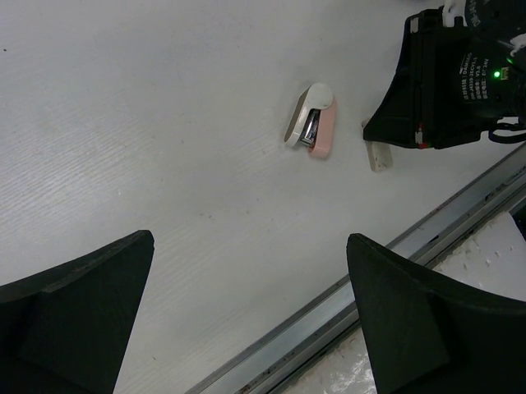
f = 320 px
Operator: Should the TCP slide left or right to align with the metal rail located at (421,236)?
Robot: right
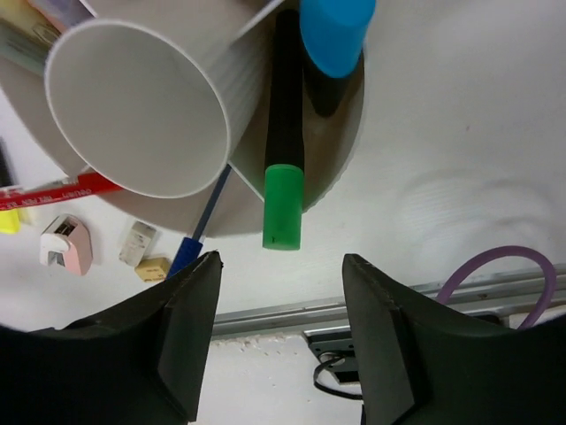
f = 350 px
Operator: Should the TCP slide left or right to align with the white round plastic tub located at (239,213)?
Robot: left
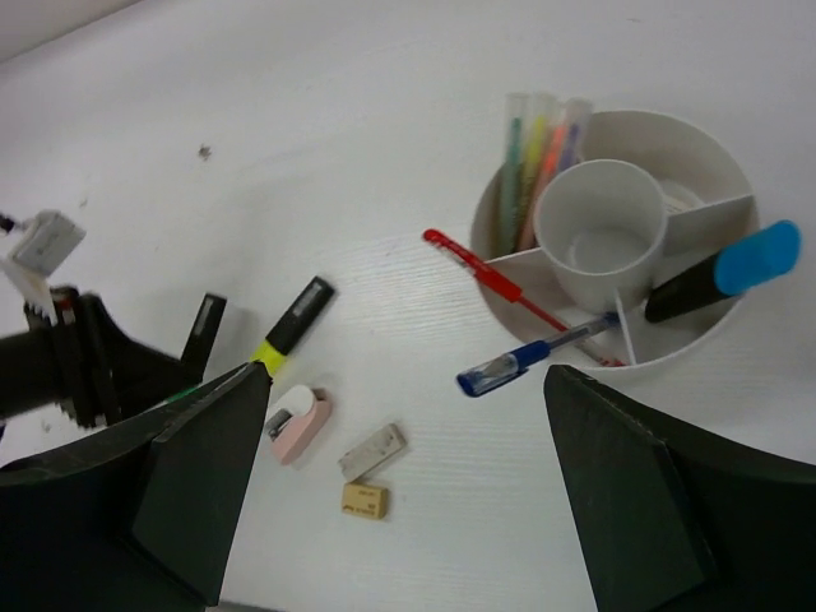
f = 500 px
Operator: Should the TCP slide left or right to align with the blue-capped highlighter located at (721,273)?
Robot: right
